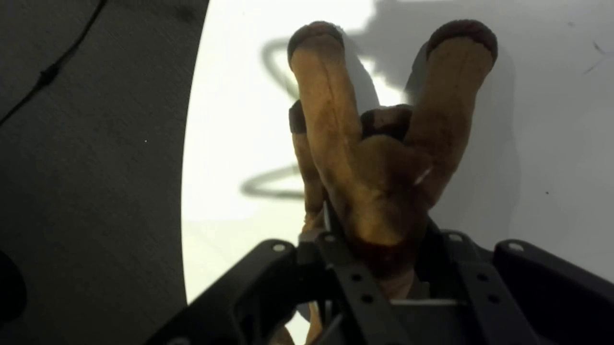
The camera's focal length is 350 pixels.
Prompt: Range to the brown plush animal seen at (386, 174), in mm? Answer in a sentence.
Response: From the lens, the brown plush animal seen at (386, 174) is about 119 mm away.

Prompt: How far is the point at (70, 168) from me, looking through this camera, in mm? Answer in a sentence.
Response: The camera sees the point at (70, 168) at a depth of 1191 mm.

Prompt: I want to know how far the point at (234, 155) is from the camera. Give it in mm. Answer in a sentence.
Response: Looking through the camera, the point at (234, 155) is about 225 mm away.

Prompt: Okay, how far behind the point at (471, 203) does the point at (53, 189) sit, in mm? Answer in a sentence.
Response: The point at (53, 189) is more remote from the camera than the point at (471, 203) by 1030 mm.

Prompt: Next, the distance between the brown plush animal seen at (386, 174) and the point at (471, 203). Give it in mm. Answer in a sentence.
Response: The distance separating the brown plush animal seen at (386, 174) and the point at (471, 203) is roughly 103 mm.

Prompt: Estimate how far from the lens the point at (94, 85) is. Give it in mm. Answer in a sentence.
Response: From where the picture was taken, the point at (94, 85) is about 1105 mm away.

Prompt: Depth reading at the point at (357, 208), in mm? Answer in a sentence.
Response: From the viewpoint of this photo, the point at (357, 208) is 120 mm away.

